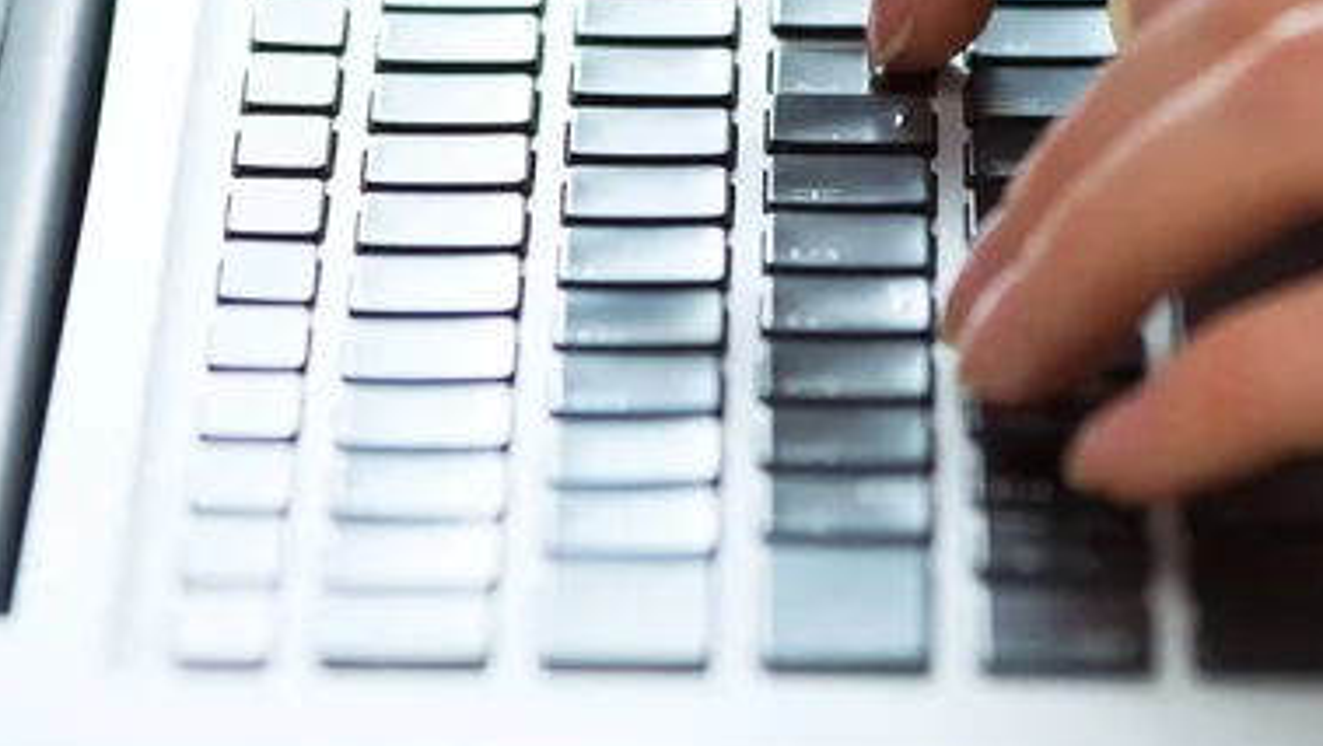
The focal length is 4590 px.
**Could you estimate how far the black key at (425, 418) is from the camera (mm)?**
About 405 mm.

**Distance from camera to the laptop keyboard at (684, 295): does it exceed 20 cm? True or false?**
True.

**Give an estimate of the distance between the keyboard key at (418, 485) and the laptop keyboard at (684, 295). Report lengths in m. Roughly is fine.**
About 0.03 m.

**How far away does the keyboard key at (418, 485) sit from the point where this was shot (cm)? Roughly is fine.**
About 40 cm.

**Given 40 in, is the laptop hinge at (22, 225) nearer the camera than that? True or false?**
True.

